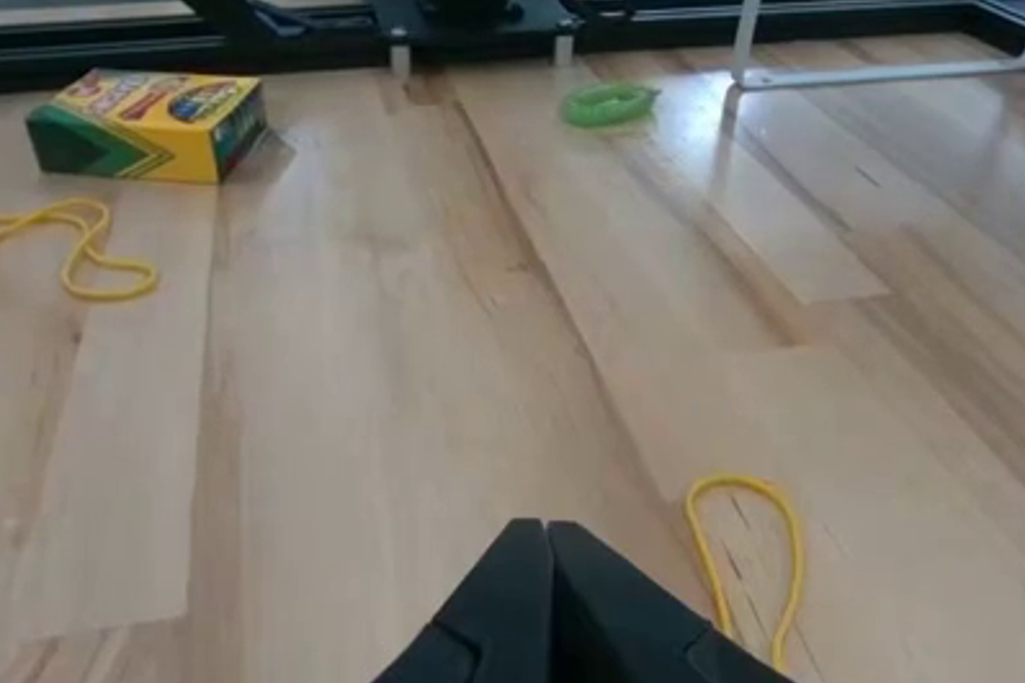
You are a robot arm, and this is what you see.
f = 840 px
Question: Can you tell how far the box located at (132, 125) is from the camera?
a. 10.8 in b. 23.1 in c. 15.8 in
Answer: c

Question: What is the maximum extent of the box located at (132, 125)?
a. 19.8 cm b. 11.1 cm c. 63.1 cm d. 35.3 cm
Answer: b

